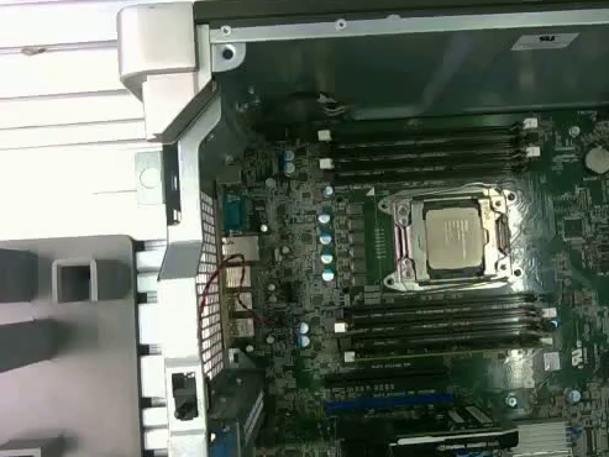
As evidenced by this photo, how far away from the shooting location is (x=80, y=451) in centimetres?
36.2

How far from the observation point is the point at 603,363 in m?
0.341

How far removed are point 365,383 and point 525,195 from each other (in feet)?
0.596

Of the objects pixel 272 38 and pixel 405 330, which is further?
pixel 405 330

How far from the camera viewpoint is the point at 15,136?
394 millimetres

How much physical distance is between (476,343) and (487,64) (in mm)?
191

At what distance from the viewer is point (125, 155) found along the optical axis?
1.275 feet

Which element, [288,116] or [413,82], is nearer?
[413,82]

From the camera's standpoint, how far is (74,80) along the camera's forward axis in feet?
1.300

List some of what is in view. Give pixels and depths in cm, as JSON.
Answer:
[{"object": "dark expansion card", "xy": [458, 446], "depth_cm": 27.4}]

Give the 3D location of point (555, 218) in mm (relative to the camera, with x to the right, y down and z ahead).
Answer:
(186, -8, 353)

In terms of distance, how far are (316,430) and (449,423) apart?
0.100m

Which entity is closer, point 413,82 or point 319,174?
point 413,82

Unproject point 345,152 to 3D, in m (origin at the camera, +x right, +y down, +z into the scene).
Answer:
(0.030, -0.055, 0.359)

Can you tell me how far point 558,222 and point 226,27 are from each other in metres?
0.272

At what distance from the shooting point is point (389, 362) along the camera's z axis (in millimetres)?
346

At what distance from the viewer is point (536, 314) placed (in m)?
0.338

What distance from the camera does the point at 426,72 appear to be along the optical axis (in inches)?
10.82
